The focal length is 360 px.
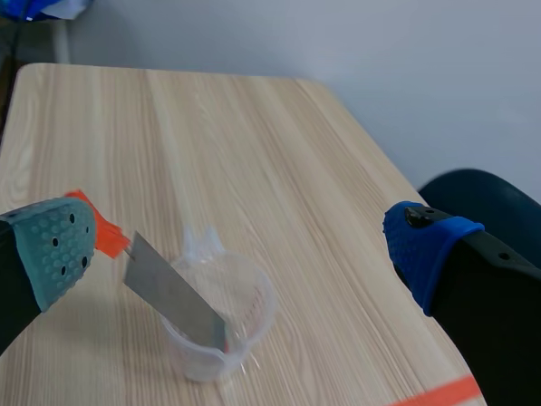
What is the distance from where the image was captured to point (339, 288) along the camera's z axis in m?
0.415

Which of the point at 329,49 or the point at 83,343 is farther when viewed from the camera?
the point at 329,49

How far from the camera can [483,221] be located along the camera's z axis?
1.751 feet

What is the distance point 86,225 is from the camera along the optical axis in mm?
104

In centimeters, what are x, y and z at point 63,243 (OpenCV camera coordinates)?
(-5.6, 1.1, 9.5)

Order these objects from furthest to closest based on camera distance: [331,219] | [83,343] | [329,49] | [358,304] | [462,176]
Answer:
[329,49]
[462,176]
[331,219]
[358,304]
[83,343]

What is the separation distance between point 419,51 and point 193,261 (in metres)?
0.665

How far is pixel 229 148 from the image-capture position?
0.559 metres

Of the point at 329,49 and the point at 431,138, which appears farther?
the point at 431,138

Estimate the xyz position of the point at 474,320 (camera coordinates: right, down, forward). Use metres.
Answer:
(0.047, 0.027, 0.080)

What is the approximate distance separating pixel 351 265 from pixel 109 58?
826mm

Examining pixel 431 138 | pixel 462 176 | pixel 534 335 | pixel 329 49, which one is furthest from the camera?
pixel 431 138

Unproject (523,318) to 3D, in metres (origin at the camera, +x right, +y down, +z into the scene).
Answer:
(0.049, 0.022, 0.067)

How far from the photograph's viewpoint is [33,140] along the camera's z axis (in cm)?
47.2

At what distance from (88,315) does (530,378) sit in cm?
34.7

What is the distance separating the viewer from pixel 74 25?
34.34 inches

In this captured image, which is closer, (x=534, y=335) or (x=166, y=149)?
(x=534, y=335)

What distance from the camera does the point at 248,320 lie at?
346mm

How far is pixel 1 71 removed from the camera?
88.3 cm

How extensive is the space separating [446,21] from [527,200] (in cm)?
38.8

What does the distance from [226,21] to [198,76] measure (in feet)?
0.583

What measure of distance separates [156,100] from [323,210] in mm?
346

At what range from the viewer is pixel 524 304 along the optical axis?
66 mm
